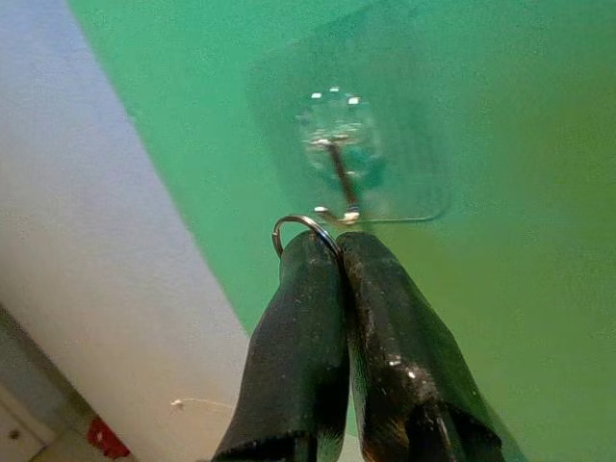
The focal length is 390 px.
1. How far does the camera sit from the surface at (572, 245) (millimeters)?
Approx. 88 mm
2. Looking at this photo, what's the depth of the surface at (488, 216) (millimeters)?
Approx. 95 mm
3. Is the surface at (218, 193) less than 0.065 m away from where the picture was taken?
Nope
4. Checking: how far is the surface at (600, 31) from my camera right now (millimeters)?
Approx. 68 mm
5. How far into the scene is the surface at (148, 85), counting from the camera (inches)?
Approx. 5.6 in
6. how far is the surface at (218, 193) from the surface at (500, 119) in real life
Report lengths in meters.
Approx. 0.102 m
